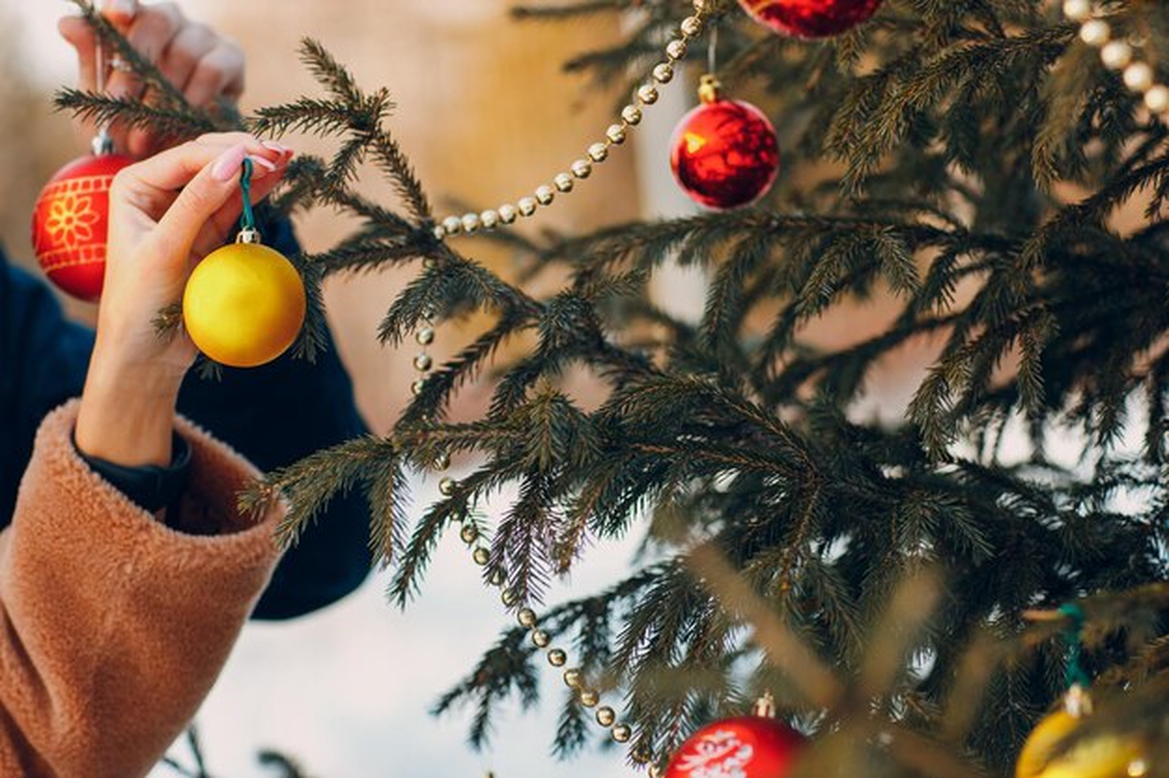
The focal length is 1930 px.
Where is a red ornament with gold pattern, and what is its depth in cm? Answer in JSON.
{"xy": [77, 221], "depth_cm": 110.6}
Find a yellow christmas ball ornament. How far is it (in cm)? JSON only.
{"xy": [243, 305], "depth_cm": 90.8}
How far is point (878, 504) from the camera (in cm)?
95.2
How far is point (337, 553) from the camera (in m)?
1.369
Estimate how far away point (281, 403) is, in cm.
133.4
